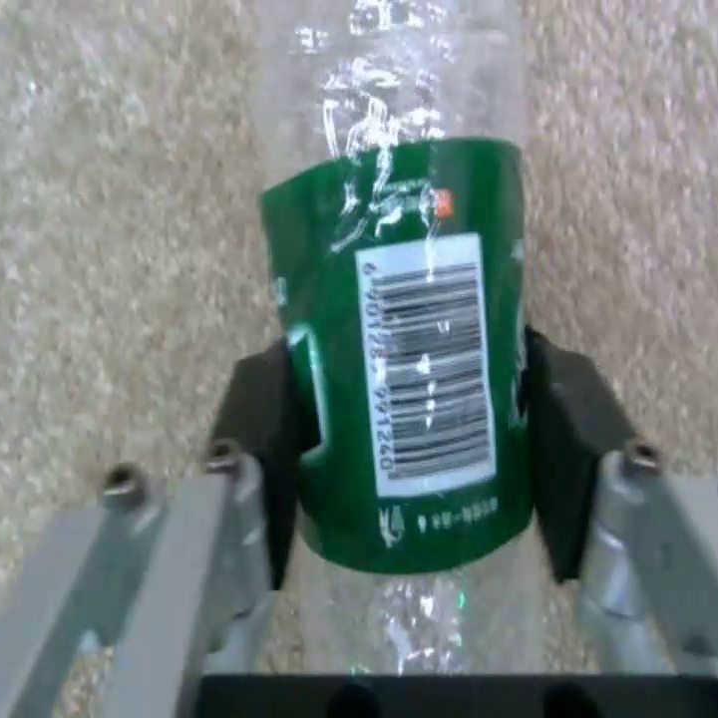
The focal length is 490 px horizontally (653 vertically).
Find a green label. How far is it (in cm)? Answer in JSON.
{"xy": [396, 242], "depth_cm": 9.0}
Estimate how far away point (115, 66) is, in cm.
14.5
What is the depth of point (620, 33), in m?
0.14
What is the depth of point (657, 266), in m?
0.14
